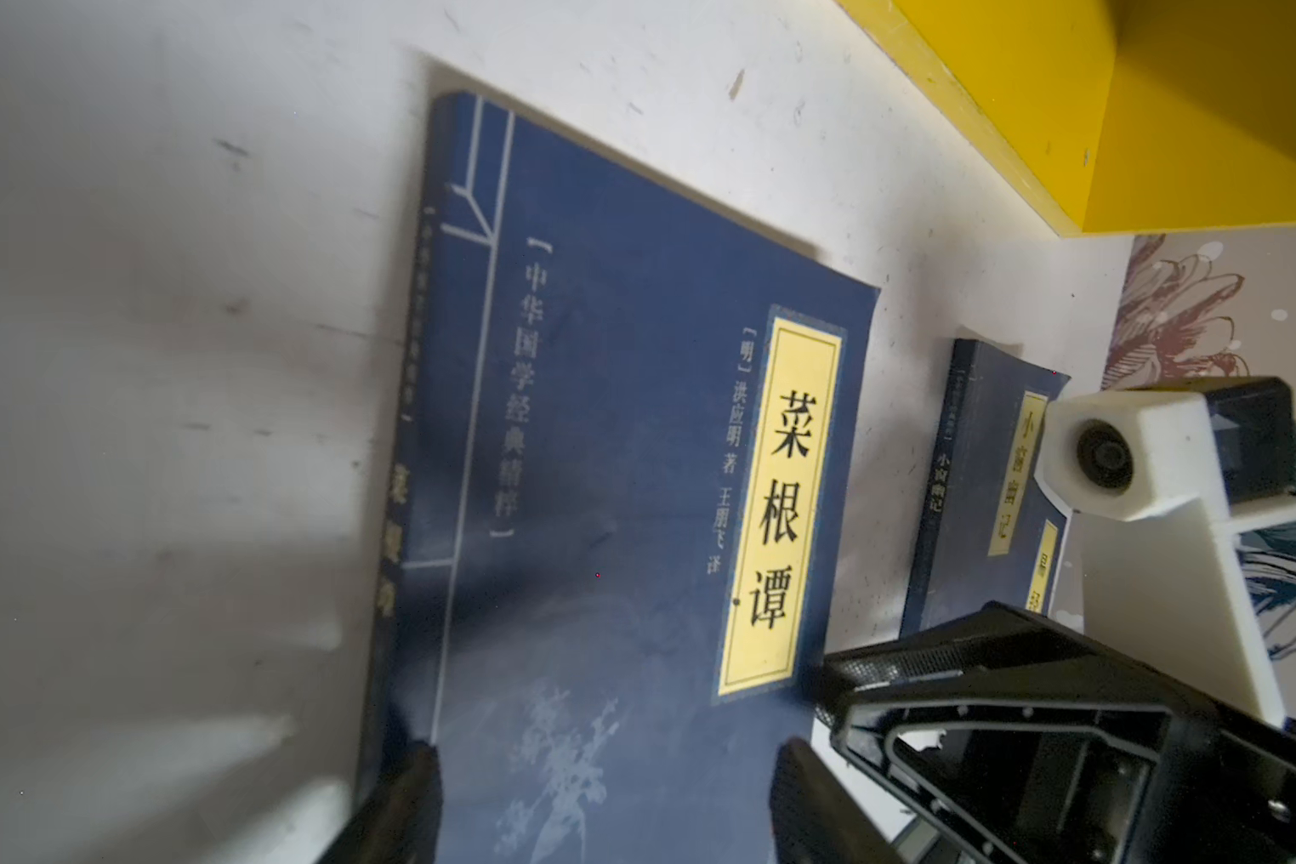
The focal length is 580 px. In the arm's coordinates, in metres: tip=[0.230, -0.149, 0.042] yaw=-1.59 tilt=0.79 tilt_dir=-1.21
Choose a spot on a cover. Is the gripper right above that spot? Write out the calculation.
Cover: at (587, 472)
Where the gripper would land: (518, 706)
Offset right in the picture ~ 0.016 m
Offset up in the picture ~ 0.040 m
Picture right, in the arm's axes = (cos(yaw), sin(yaw)) = (cos(-1.59), sin(-1.59)) = (-0.019, -1.000)
Picture up, in the arm's axes = (-sin(yaw), cos(yaw)) = (1.000, -0.019)
Move = offset right * picture right + offset up * picture up = 0.016 * (-0.019, -1.000) + 0.040 * (1.000, -0.019) = (0.040, -0.017) m
Target = tip + move = (0.230, -0.149) + (0.040, -0.017) = (0.270, -0.166) m
Distance to move = sqrt(0.040**2 + (-0.017)**2) = 0.043 m
Lined up (within 0.02 m)? 0.043 >= 0.02, so no
